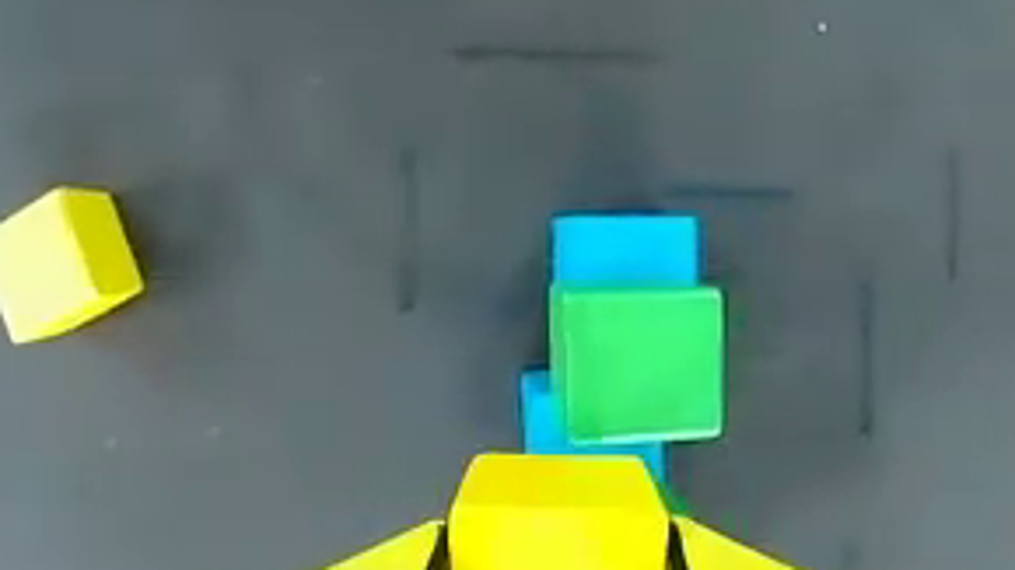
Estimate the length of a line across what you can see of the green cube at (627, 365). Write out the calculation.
True size ≈ 3.2 cm
Opposite edges: (551, 365), (722, 365)
Size in the image = 722 - 551 = 171 px
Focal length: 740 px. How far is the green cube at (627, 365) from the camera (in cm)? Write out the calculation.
Depth = focal length * true size / size in the image = 740 * 3.2 / 171 = 13.8 cm
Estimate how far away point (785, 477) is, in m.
0.201
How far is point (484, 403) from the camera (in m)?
0.189
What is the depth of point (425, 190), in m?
0.186
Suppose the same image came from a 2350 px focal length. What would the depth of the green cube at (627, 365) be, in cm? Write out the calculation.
Depth = focal length * true size / size in the image = 2350 * 3.2 / 171 = 44.0 cm
